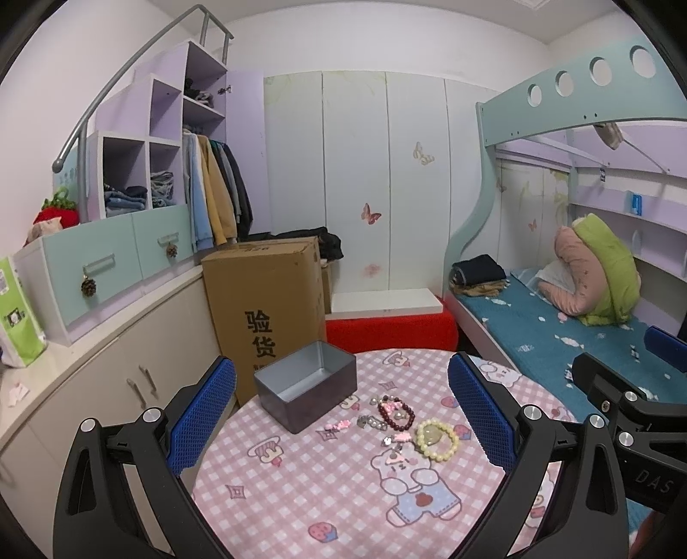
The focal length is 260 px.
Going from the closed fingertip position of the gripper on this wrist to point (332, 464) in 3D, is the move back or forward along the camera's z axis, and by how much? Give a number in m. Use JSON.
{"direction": "forward", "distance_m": 0.158}

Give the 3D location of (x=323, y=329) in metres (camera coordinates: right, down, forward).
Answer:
(-0.073, 0.209, 1.274)

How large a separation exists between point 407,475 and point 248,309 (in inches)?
34.85

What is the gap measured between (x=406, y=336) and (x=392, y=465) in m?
1.209

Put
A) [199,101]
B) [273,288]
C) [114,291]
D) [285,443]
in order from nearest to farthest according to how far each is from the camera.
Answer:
[285,443]
[114,291]
[273,288]
[199,101]

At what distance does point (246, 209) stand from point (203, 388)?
1.475 meters

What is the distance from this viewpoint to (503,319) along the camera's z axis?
1.141 meters

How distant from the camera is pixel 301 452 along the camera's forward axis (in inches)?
12.10

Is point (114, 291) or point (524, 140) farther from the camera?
point (524, 140)

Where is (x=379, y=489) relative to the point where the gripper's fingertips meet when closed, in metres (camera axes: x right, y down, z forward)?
(0.049, 0.207, 0.115)

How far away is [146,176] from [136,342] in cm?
60.0

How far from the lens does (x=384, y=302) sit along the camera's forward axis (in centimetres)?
154.6

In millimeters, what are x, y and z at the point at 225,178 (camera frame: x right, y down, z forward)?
(-597, -567, 1222)

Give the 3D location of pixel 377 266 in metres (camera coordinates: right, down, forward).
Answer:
(0.245, -0.126, 1.698)

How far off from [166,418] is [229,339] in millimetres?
1107

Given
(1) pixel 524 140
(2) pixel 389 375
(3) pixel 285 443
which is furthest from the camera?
(1) pixel 524 140

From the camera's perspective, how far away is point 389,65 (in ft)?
4.089

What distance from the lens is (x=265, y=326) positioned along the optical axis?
3.398 ft

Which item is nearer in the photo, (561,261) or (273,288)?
(273,288)

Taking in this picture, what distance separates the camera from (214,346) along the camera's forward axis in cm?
105.0

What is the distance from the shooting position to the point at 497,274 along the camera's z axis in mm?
1395

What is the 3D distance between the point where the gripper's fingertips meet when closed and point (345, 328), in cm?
131.1

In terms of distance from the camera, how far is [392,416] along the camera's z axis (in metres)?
0.364

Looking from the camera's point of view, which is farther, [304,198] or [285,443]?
[304,198]

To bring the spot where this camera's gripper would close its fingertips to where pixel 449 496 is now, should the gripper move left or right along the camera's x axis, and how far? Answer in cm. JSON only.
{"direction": "right", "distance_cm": 13.0}

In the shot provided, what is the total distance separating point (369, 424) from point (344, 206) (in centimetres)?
140.4

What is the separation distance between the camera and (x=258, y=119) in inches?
52.28
